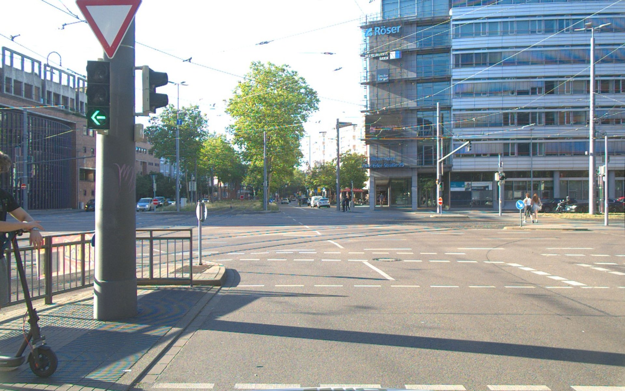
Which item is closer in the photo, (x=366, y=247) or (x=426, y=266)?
(x=426, y=266)

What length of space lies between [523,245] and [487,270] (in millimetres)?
6390

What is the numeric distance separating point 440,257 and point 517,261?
192 cm

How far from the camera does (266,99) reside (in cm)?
6987

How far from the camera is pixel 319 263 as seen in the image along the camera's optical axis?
12738mm

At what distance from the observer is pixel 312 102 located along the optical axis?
74474mm

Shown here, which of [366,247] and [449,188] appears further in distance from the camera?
[449,188]

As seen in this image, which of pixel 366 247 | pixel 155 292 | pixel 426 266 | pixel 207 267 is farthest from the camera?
pixel 366 247

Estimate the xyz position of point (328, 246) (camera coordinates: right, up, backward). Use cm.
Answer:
(35, -166, -1694)

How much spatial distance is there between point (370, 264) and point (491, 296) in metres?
4.28

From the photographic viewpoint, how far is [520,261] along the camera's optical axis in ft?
43.9

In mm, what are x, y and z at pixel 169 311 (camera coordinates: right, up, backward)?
(-2037, -1557, -7245)

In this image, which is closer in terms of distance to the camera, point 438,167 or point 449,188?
point 438,167

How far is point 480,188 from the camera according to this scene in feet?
202

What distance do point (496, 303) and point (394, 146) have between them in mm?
56152

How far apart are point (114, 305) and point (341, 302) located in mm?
3192

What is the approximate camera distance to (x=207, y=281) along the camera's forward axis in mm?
9429

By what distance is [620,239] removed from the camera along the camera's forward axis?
19390 millimetres

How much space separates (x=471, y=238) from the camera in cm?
1968

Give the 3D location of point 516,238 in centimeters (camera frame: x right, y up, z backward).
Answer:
(751, -166, -1988)

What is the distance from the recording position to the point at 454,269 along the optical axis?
1178cm

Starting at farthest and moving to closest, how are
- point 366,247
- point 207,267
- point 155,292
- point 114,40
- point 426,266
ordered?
point 366,247, point 426,266, point 207,267, point 155,292, point 114,40

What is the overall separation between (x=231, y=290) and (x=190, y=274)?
1550mm
